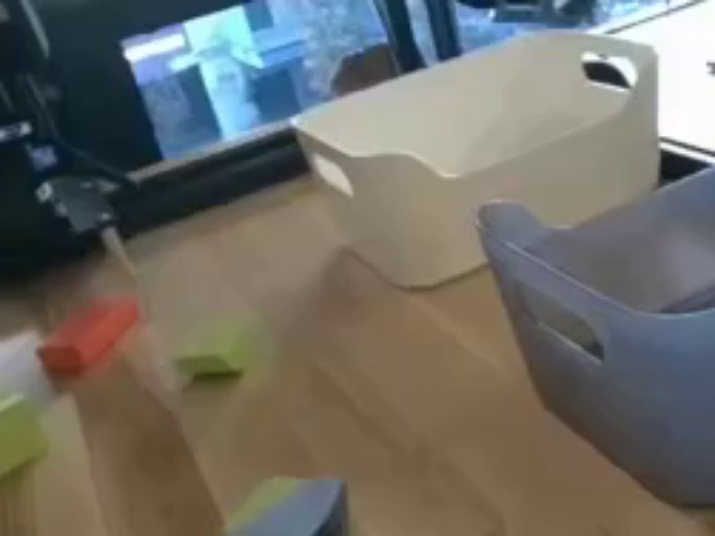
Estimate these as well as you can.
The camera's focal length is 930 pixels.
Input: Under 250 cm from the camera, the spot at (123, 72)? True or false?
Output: true
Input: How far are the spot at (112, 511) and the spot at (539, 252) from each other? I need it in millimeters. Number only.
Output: 212
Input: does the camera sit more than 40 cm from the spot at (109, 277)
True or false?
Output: true
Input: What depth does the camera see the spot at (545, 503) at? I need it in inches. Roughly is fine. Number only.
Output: 13
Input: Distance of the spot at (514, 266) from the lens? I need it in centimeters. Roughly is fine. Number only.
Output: 34
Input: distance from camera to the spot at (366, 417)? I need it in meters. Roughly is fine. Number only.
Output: 0.41
